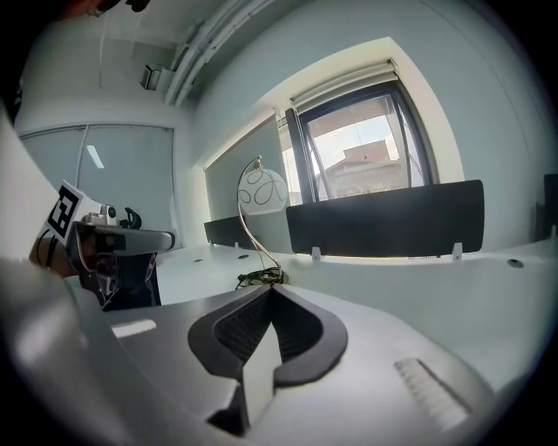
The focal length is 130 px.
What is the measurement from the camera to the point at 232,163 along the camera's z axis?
1.15 metres

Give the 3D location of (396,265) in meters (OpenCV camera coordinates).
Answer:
(0.397, 0.148, 0.346)

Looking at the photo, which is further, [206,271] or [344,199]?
[206,271]

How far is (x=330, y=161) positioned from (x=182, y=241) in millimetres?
1706

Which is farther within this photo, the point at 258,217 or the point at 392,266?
the point at 258,217

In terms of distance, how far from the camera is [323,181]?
2.753ft

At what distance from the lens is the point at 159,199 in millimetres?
1196

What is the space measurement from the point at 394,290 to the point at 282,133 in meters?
1.03

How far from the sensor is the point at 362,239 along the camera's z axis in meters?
0.43

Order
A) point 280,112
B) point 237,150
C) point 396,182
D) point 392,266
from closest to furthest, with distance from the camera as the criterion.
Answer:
point 392,266
point 396,182
point 280,112
point 237,150

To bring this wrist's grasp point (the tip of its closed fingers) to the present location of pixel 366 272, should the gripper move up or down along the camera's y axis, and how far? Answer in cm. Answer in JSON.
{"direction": "down", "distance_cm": 11.3}

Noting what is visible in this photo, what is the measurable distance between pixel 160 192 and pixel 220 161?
0.80 metres

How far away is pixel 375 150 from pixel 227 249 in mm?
1231

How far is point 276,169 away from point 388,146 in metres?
0.71

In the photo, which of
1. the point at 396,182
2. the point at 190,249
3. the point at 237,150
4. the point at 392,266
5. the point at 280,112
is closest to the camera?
the point at 392,266

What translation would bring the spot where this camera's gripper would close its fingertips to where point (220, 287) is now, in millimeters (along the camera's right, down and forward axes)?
(-205, 188, 318)

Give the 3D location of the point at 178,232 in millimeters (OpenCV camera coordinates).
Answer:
(-1192, 127, 1343)

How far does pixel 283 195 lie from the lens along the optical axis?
0.32m

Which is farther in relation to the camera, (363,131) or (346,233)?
(363,131)

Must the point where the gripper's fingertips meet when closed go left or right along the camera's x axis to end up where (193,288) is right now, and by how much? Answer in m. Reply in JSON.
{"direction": "left", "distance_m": 0.320}

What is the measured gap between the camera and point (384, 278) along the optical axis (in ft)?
1.00

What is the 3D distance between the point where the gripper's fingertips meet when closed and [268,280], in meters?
0.32

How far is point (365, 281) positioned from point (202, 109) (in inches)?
87.04

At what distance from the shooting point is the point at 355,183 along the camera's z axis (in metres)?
0.73

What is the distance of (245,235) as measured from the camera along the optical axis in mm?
875

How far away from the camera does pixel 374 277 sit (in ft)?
1.07

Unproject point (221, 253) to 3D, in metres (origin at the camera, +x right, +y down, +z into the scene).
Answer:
(-0.426, 0.233, 0.913)
